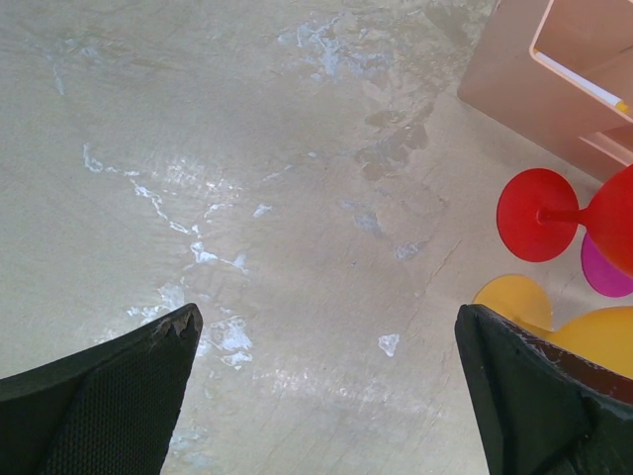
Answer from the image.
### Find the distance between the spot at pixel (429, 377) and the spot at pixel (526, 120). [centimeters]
about 20.3 cm

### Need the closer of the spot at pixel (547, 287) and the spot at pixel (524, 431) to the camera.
the spot at pixel (524, 431)

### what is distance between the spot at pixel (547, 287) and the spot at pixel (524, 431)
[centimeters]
about 26.6 cm

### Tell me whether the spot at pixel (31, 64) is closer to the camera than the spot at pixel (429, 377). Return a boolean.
true

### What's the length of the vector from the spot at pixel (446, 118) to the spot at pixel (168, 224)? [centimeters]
about 20.9 cm

